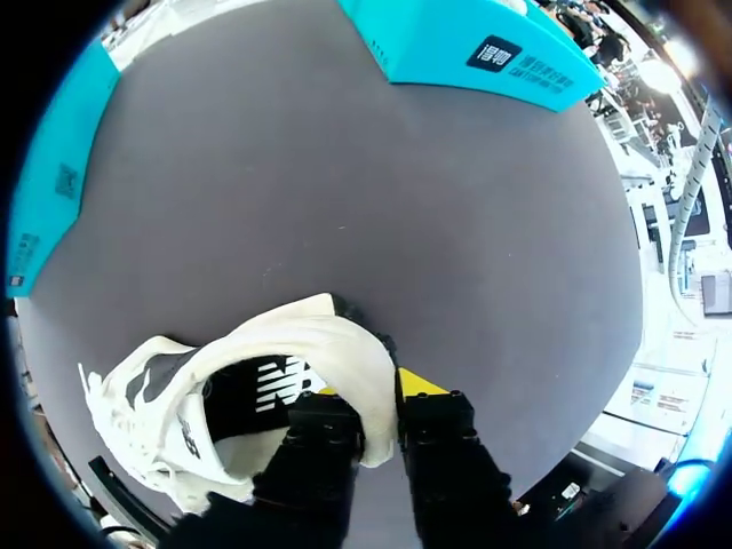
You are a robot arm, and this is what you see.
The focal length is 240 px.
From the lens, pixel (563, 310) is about 25 cm away.
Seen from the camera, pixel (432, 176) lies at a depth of 20 cm.
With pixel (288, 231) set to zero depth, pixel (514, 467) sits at 6 cm.
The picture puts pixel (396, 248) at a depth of 19 cm.
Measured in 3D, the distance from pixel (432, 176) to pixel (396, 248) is 8 cm.
